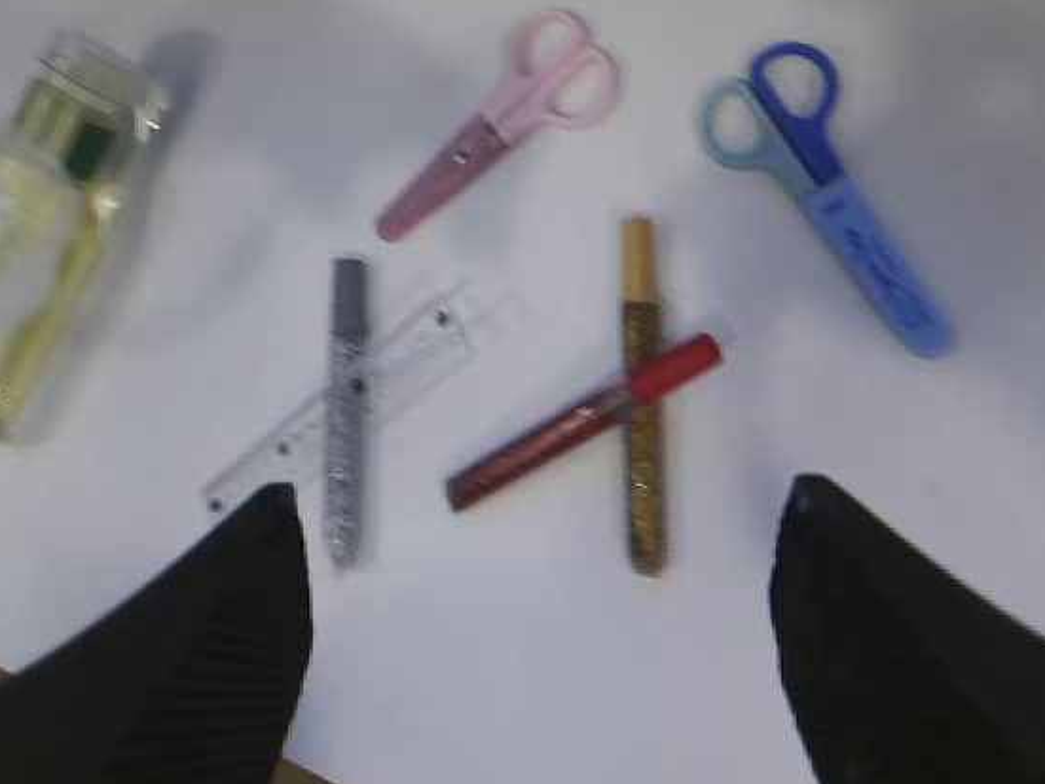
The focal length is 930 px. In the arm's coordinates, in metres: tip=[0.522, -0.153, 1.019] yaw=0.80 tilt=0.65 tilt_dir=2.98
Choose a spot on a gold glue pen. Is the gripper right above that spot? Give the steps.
Gold glue pen: at (640, 312)
Where the gripper would land: (783, 434)
Error right in the image ≈ -0.050 m
Error up in the image ≈ 0.045 m
Image right, in the arm's axes = (cos(yaw), sin(yaw)) = (cos(0.80), sin(0.80)) = (0.697, 0.717)
Image up, in the arm's axes = (-sin(yaw), cos(yaw)) = (-0.717, 0.697)
Move = error right * image right + error up * image up = -0.050 * (0.697, 0.717) + 0.045 * (-0.717, 0.697) = (-0.067, -0.004) m
New position = tip + move = (0.522, -0.153) + (-0.067, -0.004) = (0.455, -0.157) m
Distance to move = sqrt((-0.067)^2 + (-0.004)^2) = 0.067 m
Lined up (within 0.02 m)? 0.067 >= 0.02, so no
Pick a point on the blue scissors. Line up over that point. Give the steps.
Blue scissors: at (795, 154)
Where the gripper would land: (783, 434)
Error right in the image ≈ 0.007 m
Error up in the image ≈ 0.100 m
Image right, in the arm's axes = (cos(yaw), sin(yaw)) = (cos(0.80), sin(0.80)) = (0.697, 0.717)
Image up, in the arm's axes = (-sin(yaw), cos(yaw)) = (-0.717, 0.697)
Move = error right * image right + error up * image up = 0.007 * (0.697, 0.717) + 0.100 * (-0.717, 0.697) = (-0.067, 0.075) m
New position = tip + move = (0.522, -0.153) + (-0.067, 0.075) = (0.455, -0.078) m
Distance to move = sqrt((-0.067)^2 + 0.075^2) = 0.101 m
Lined up already (within 0.02 m)? 0.101 >= 0.02, so no
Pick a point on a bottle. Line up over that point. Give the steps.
Bottle: at (74, 147)
Where the gripper would land: (783, 434)
Error right in the image ≈ -0.315 m
Error up in the image ≈ 0.130 m
Image right, in the arm's axes = (cos(yaw), sin(yaw)) = (cos(0.80), sin(0.80)) = (0.697, 0.717)
Image up, in the arm's axes = (-sin(yaw), cos(yaw)) = (-0.717, 0.697)
Move = error right * image right + error up * image up = -0.315 * (0.697, 0.717) + 0.130 * (-0.717, 0.697) = (-0.313, -0.135) m
New position = tip + move = (0.522, -0.153) + (-0.313, -0.135) = (0.209, -0.288) m
Distance to move = sqrt((-0.313)^2 + (-0.135)^2) = 0.341 m
Lined up already (within 0.02 m)? 0.341 >= 0.02, so no
